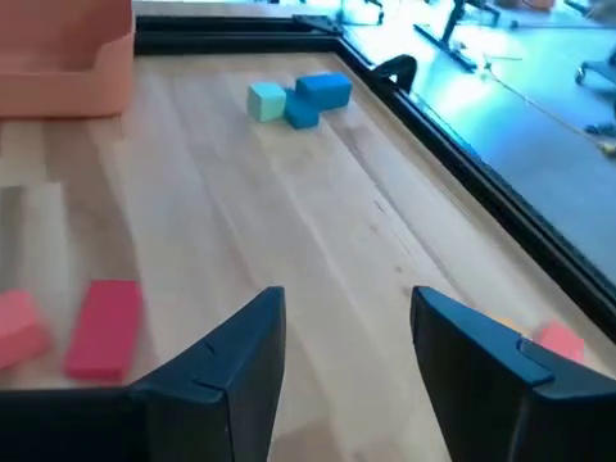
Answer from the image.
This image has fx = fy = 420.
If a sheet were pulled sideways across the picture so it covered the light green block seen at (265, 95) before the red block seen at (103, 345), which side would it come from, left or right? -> right
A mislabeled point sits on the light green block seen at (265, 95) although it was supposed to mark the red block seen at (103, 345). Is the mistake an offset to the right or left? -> right
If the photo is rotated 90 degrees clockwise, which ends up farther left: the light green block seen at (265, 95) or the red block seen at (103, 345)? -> the red block
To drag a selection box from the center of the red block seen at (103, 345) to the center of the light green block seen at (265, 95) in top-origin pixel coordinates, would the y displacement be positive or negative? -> negative
